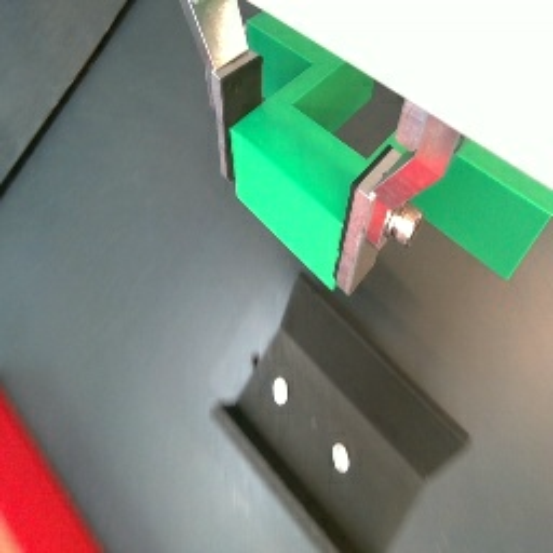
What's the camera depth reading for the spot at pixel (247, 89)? 0.150 m
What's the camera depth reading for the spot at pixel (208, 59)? 0.140 m
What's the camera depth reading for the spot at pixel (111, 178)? 0.304 m
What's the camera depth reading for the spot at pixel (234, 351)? 0.255 m
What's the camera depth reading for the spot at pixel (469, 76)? 0.063 m
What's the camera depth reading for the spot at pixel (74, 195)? 0.307 m
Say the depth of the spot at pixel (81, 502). 0.255 m
